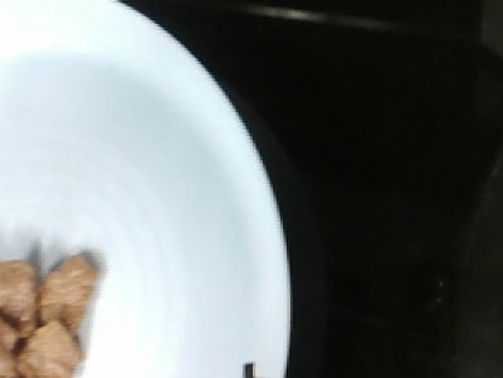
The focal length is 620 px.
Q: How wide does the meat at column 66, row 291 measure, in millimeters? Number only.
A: 15
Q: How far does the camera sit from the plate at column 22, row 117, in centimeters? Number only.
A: 20.2
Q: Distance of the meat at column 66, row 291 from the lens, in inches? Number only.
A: 7.4
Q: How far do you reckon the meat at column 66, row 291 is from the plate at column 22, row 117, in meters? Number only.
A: 0.060
